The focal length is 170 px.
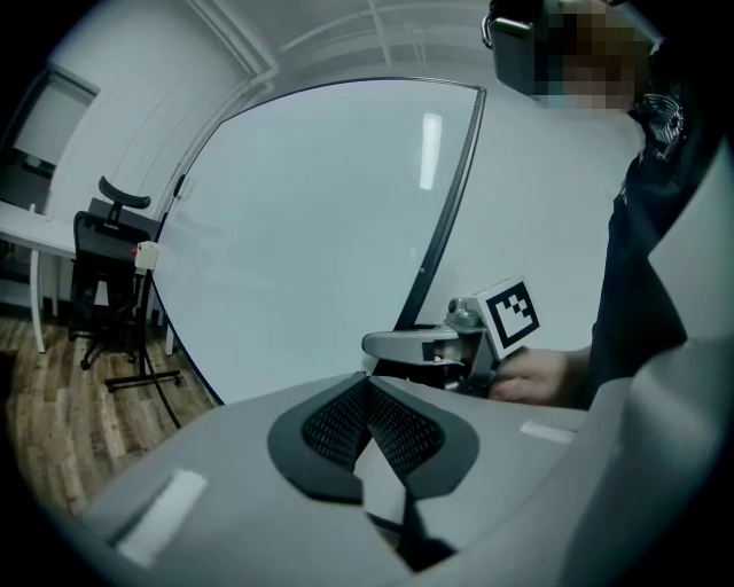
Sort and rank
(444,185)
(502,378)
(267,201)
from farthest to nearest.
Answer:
(267,201) > (444,185) > (502,378)

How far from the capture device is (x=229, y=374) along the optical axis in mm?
317

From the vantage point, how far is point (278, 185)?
0.343 meters

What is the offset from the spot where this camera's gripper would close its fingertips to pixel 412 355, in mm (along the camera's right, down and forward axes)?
(38, 15, 62)

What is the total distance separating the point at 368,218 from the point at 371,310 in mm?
154

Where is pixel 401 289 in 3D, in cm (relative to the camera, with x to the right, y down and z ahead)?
(5.0, -0.1, 25.5)

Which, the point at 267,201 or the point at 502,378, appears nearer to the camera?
the point at 502,378

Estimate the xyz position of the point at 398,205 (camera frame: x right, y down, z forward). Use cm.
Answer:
(5.1, -14.3, 27.2)

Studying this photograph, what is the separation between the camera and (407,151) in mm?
281

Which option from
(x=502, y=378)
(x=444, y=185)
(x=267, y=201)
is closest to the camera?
(x=502, y=378)

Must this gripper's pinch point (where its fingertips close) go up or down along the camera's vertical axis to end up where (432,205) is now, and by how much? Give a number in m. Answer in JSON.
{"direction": "up", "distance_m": 0.193}

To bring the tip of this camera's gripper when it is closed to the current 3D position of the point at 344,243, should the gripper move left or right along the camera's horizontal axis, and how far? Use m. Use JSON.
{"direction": "left", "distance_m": 0.048}

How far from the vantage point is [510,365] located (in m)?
0.146

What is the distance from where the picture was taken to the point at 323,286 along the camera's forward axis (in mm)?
286

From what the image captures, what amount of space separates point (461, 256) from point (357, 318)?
0.256 meters

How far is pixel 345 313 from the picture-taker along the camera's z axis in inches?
10.68

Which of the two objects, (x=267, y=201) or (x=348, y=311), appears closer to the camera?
(x=348, y=311)

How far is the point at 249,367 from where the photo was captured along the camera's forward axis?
1.002ft

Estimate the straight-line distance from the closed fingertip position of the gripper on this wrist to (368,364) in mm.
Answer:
155

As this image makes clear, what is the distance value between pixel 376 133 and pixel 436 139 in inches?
5.09

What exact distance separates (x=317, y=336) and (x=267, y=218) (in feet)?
0.917

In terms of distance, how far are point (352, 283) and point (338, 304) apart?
4.0cm

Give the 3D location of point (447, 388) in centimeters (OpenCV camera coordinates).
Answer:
(8.9, 10.9, 16.8)

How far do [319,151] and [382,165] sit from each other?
0.167 meters

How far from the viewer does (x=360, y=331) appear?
0.261 m

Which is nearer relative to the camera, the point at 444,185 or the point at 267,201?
the point at 444,185

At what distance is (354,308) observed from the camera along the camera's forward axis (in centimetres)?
26.9
